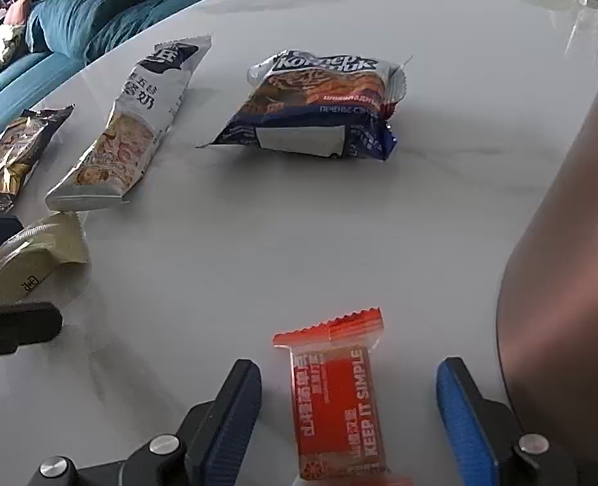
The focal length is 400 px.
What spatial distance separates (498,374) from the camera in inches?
4.59

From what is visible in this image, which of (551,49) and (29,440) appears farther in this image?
(551,49)

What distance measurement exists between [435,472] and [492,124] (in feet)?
0.594

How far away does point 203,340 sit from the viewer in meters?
0.138

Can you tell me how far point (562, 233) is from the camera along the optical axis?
8.9cm

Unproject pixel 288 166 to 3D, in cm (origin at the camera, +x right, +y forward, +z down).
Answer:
(-0.5, 18.8, -3.6)

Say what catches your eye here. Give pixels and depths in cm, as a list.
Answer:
- red bar (339, 417): 10.2 cm

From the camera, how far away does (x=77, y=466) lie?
0.111 m

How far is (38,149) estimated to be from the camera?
0.212m

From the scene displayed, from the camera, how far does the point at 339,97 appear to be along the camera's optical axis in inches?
6.34

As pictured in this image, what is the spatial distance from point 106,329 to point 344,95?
139 millimetres

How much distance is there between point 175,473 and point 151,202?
13.9 cm

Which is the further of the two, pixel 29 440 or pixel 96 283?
pixel 96 283

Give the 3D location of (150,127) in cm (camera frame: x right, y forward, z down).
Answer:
(-8.3, 20.2, -6.3)

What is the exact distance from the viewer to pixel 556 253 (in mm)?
91

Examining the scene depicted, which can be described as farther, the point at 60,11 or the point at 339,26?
the point at 60,11

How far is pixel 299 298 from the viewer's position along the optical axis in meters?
0.144

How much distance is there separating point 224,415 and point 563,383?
8.9 centimetres
